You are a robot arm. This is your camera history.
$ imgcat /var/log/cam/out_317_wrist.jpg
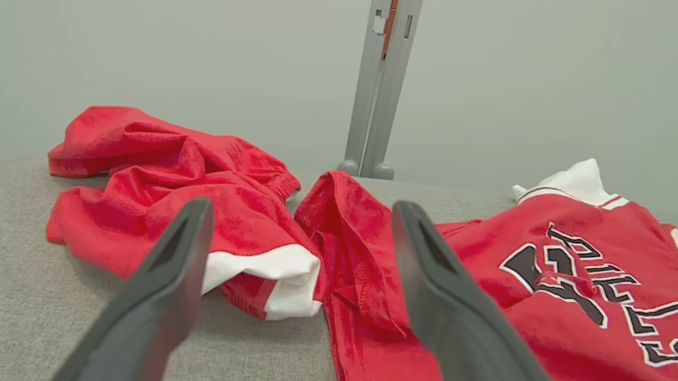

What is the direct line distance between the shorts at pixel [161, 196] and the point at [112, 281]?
65 millimeters
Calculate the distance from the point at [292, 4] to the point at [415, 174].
380 millimeters
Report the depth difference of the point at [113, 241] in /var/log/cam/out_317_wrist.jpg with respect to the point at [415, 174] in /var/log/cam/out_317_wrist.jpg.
-589 millimeters
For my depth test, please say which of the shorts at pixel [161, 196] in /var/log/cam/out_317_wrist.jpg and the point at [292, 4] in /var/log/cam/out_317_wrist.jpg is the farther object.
The point at [292, 4] in /var/log/cam/out_317_wrist.jpg
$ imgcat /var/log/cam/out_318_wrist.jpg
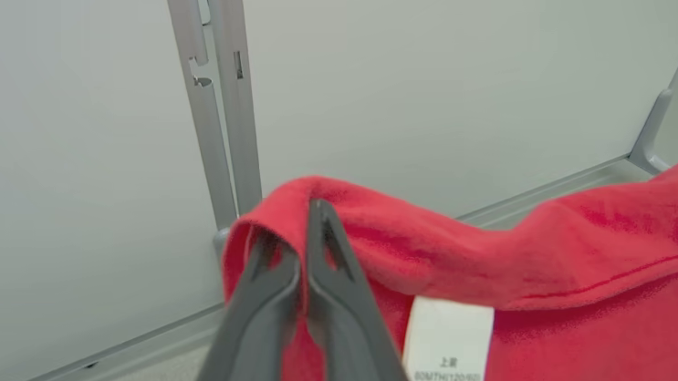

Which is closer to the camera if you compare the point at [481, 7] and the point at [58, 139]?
The point at [58, 139]
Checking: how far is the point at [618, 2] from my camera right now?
788 millimeters
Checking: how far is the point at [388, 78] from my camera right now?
640 millimeters
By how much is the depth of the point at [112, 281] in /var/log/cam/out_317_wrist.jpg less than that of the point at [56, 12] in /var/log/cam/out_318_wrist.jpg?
115 millimeters
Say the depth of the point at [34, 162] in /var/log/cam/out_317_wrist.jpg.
419 millimeters
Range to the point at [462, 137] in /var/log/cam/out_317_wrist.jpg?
835 millimeters
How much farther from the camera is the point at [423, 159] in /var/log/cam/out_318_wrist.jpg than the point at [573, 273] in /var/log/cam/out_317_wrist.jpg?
413 millimeters
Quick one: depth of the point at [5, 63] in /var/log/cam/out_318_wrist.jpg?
399 millimeters
